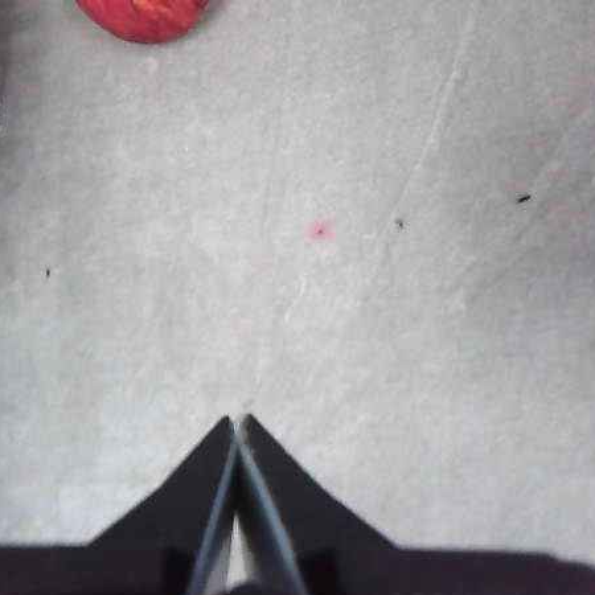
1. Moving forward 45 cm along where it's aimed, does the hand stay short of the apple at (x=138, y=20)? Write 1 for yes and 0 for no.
0
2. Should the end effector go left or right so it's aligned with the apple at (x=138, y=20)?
left
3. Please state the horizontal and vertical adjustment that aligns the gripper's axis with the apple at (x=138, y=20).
left: 5.0 cm, then up: 10.1 cm
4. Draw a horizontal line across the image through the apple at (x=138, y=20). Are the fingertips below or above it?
below
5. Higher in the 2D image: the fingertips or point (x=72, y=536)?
the fingertips
